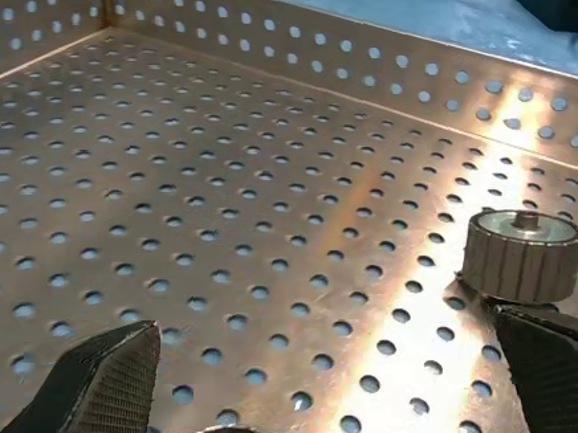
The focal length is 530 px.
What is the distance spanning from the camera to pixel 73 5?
1.137 feet

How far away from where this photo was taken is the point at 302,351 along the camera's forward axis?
19.1 cm

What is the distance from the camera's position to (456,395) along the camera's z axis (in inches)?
7.12

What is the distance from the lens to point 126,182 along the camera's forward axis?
0.847 feet

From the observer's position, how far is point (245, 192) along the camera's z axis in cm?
26.1

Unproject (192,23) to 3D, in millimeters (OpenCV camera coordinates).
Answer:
(-63, -126, 352)

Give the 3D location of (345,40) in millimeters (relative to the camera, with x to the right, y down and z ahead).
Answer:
(33, -103, 317)

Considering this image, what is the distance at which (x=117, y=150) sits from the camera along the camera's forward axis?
277 millimetres

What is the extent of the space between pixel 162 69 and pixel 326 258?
7.39 inches

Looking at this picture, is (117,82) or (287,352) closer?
(287,352)

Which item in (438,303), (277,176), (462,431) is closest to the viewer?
(462,431)

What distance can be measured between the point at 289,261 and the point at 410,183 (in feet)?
0.283

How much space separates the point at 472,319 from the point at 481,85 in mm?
149

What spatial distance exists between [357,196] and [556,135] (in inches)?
4.76

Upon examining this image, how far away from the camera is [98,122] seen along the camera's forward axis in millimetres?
293

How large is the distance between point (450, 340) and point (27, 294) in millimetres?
166

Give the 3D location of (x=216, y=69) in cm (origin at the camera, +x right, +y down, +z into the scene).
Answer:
(-4.7, -9.5, 34.7)

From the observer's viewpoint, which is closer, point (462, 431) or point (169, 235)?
point (462, 431)

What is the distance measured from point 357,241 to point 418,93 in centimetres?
12.4

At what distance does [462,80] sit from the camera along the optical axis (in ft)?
0.995

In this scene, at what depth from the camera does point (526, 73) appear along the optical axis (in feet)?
0.928

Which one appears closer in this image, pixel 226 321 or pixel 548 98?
pixel 226 321

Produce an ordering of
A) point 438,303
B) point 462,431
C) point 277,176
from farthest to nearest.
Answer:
1. point 277,176
2. point 438,303
3. point 462,431
